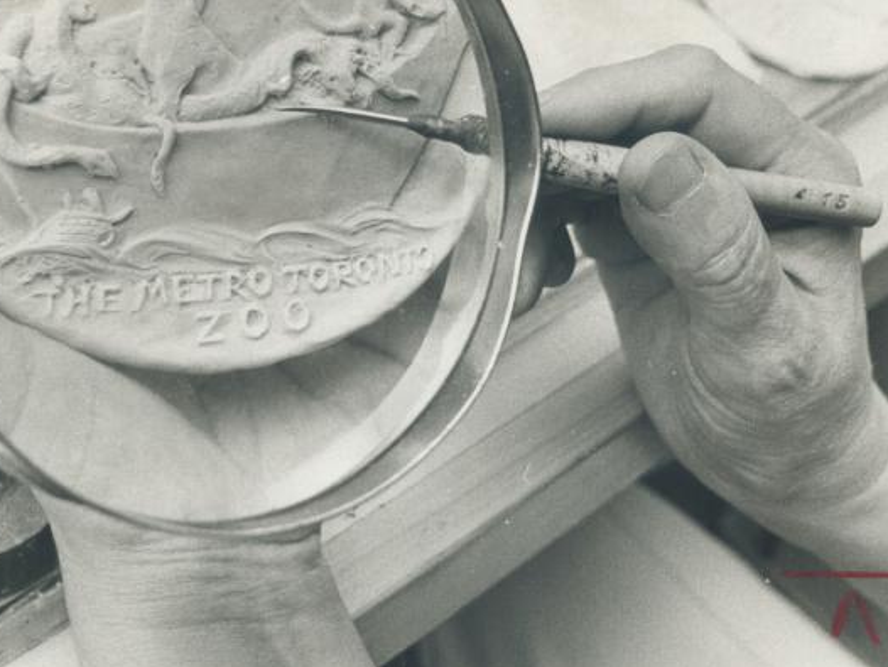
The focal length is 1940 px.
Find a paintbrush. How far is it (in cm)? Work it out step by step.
Location: (606, 166)
Edges: (277, 110), (880, 215)
Span in pixels = sqrt((880 - 277)^2 + (215 - 110)^2) = 612 px
Actual span ≈ 12.2 cm
Distance from the camera = focal length * actual span / span in pixels = 1940 * 12.2 / 612 = 38.7 cm
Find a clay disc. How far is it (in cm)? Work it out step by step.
Location: (606, 22)
Edges: (508, 14), (733, 39)
Span in pixels = sqrt((733 - 508)^2 + (39 - 14)^2) = 226 px
Actual span ≈ 6.5 cm
Distance from the camera = focal length * actual span / span in pixels = 1940 * 6.5 / 226 = 55.8 cm
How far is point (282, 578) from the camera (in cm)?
39.1
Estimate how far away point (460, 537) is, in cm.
42.2
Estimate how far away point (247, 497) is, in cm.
35.8
